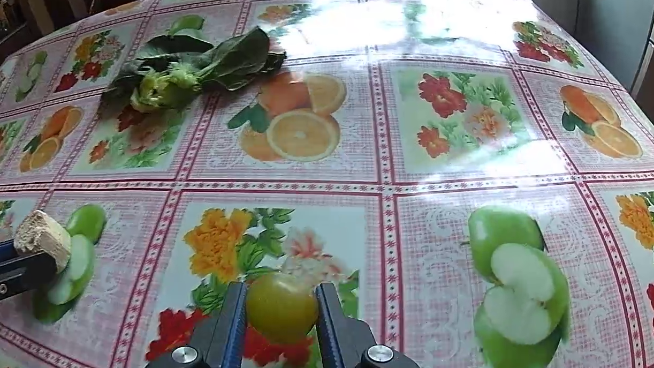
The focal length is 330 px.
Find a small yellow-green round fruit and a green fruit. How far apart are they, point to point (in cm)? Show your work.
Small yellow-green round fruit: pixel (280, 303), depth ≈ 10.5 cm
Green fruit: pixel (494, 226), depth ≈ 13.9 cm
Offset in the image plane ≈ 10.9 cm
Depth offset = 13.9 − 10.5 = 3.4 cm
Total distance = √(offset in the image plane² + depth offset²) = √(10.9² + 3.4²) = 11.4 cm
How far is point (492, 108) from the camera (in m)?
0.186
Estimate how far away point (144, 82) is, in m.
0.230
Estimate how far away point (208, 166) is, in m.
0.204
